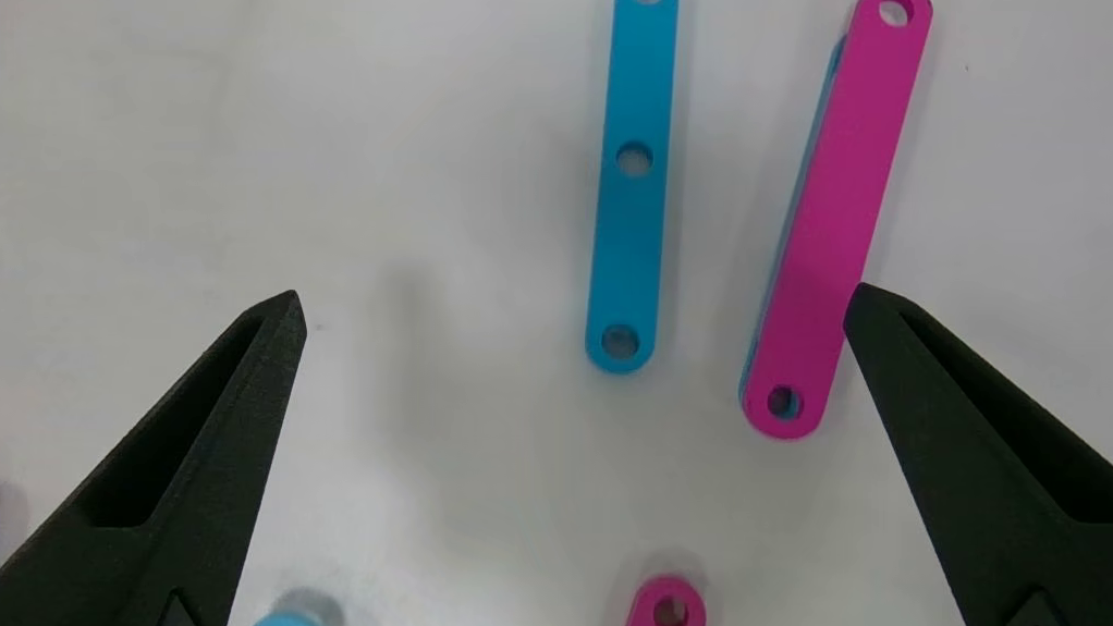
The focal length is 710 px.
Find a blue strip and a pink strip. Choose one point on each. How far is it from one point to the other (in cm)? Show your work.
Blue strip: at (624, 293), depth ≈ 18.6 cm
Pink strip: at (798, 351), depth ≈ 17.8 cm
Gap in the image plane ≈ 4.5 cm
Depth gap = 18.6 - 17.8 = 0.8 cm
Total distance = √(gap in the image plane² + depth gap²) = √(4.5² + 0.8²) = 4.6 cm
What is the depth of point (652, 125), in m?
0.19
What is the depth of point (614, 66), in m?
0.20
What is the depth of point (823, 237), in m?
0.18
